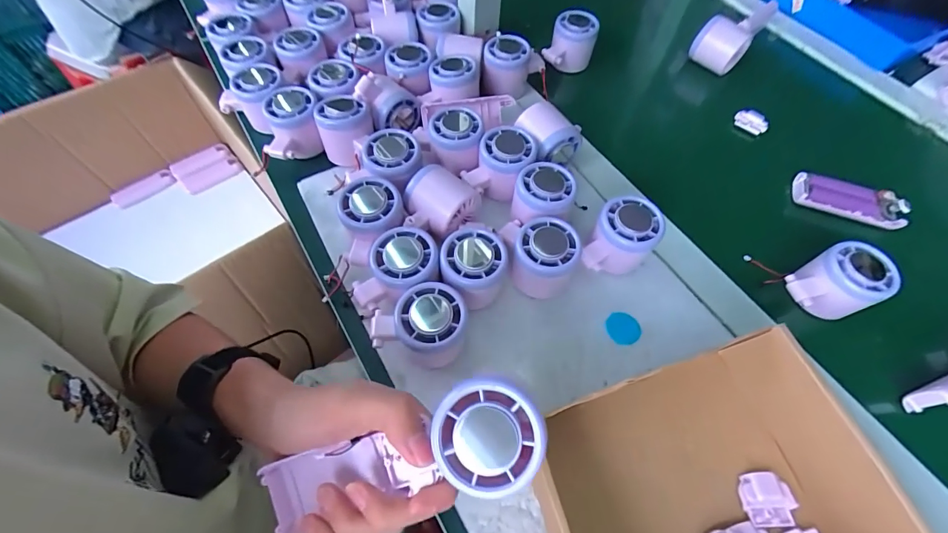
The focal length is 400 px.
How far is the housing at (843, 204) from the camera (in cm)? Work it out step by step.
Opposite edges: (791, 182), (909, 213)
Physical size ≈ 13.2 cm
Size in pixels = √((909 - 791)² + (213 - 182)²) = 122 px
Depth = focal length × physical size / size in pixels = 400 × 13.2 / 122 = 43.3 cm
